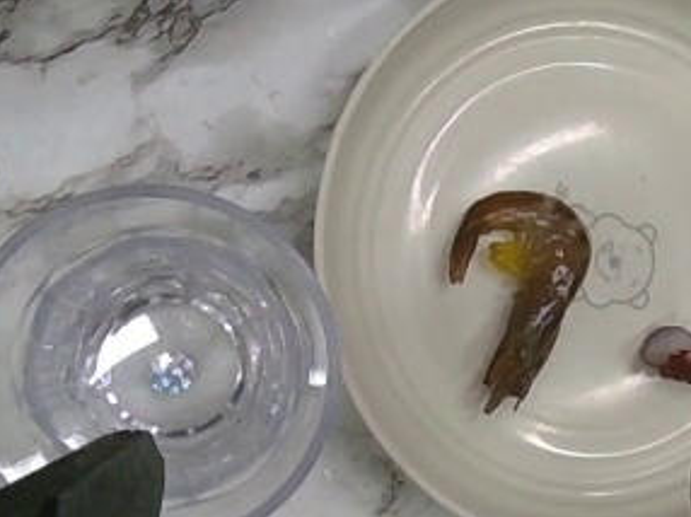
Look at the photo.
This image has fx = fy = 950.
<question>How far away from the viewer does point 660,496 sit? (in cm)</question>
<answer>31 cm</answer>
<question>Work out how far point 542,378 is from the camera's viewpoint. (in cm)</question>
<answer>31 cm</answer>
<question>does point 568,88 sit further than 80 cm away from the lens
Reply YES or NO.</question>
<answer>NO</answer>
